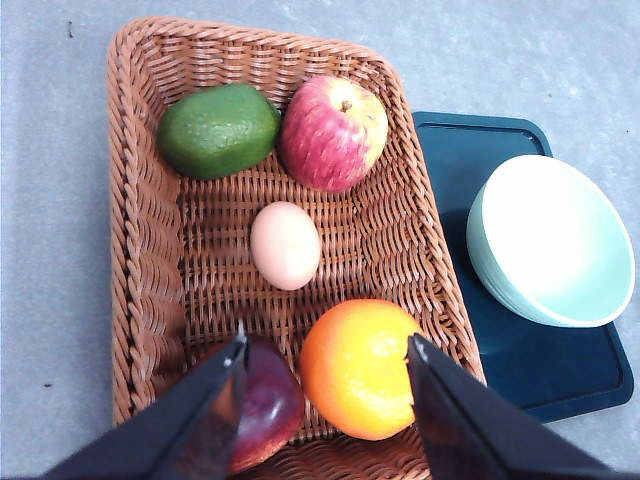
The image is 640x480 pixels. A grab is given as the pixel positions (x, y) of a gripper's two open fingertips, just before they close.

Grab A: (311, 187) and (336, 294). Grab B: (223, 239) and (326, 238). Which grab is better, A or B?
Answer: B

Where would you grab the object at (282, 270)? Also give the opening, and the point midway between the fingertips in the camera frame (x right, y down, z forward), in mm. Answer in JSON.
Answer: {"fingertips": [[230, 254], [325, 256]], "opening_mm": 65, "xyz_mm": [-36, 11, 304]}

